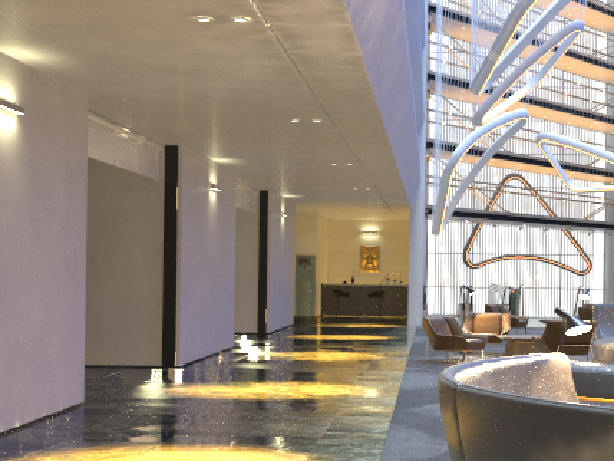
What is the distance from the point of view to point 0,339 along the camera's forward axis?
11.8 metres

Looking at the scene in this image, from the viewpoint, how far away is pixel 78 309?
14.3m

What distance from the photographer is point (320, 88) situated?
44.6ft

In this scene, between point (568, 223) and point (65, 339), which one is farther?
point (568, 223)

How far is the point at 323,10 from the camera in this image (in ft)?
31.4

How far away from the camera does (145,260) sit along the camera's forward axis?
20077 millimetres

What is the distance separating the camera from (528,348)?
22018 millimetres

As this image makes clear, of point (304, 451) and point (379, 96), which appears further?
point (379, 96)

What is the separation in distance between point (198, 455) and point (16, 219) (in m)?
3.18

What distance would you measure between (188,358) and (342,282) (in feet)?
88.5

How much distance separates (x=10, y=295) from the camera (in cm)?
1211

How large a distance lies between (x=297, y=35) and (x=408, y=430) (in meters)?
3.98

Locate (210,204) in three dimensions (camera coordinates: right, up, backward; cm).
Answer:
(-166, 44, -2254)

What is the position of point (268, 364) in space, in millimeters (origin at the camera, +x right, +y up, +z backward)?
(-607, -2177, -20862)

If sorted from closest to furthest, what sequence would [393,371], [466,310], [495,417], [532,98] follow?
1. [495,417]
2. [393,371]
3. [466,310]
4. [532,98]

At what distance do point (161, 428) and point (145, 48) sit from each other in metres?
3.60

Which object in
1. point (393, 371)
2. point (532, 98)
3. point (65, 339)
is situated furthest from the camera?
point (532, 98)

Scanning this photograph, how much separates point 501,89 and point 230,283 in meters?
12.3

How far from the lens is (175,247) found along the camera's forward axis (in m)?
20.0

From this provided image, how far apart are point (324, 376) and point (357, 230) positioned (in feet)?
95.8

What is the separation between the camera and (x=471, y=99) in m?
53.6

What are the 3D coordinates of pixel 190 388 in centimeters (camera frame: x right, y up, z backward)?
(-148, -203, -1651)

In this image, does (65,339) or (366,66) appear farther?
(65,339)
